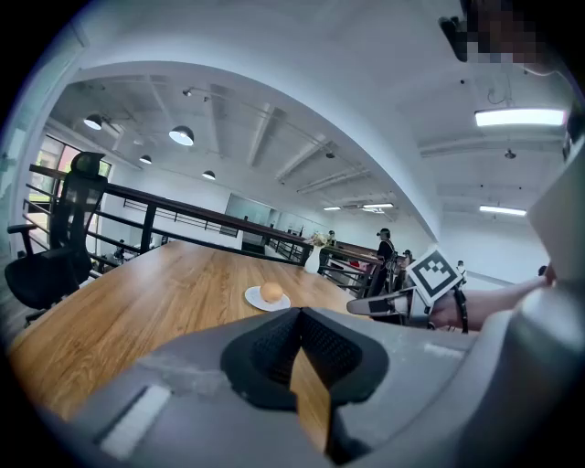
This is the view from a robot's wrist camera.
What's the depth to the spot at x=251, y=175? roughly 5.63 meters
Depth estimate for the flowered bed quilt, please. no flowered bed quilt in view
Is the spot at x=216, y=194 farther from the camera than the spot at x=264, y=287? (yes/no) yes
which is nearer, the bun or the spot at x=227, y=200 the bun
